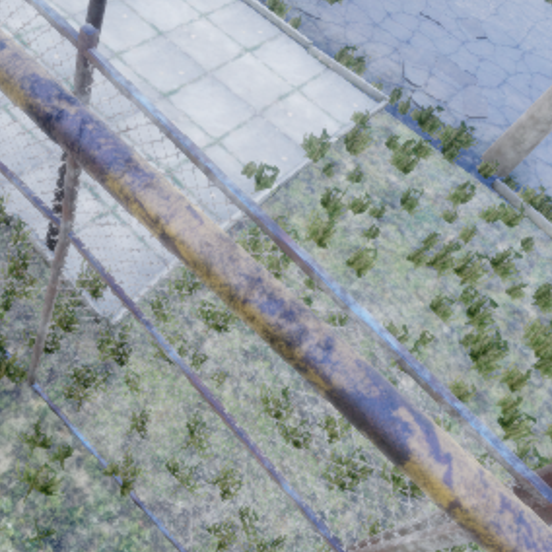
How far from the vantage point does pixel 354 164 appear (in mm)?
9097

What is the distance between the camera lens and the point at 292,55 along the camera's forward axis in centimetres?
1001

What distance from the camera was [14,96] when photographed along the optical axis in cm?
154

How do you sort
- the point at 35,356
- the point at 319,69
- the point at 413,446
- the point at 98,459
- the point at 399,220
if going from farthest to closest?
the point at 319,69, the point at 399,220, the point at 98,459, the point at 35,356, the point at 413,446

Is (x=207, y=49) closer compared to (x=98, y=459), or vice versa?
(x=98, y=459)

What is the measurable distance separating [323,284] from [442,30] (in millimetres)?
11382

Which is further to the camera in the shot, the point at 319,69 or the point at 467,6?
the point at 467,6

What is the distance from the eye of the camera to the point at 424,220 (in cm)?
900

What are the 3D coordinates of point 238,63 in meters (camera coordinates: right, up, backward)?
(-0.62, 3.33, -9.37)

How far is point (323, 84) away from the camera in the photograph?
9.88m

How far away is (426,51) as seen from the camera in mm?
11484

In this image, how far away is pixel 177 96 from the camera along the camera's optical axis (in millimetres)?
8461

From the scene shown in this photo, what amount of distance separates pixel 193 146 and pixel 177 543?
4117 millimetres

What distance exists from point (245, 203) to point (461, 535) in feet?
4.94

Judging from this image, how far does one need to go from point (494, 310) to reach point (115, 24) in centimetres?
660

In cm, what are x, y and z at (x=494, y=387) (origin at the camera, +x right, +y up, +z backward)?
(241, -122, -786)

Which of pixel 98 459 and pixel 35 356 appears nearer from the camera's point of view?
pixel 35 356

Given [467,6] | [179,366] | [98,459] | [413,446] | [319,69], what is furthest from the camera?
[467,6]

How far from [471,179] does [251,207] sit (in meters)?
8.18

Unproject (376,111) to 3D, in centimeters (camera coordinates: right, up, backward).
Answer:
(147, 259, -978)

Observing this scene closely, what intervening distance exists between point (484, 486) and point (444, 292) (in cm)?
716

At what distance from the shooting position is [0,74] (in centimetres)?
153

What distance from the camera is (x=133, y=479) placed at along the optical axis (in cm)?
560
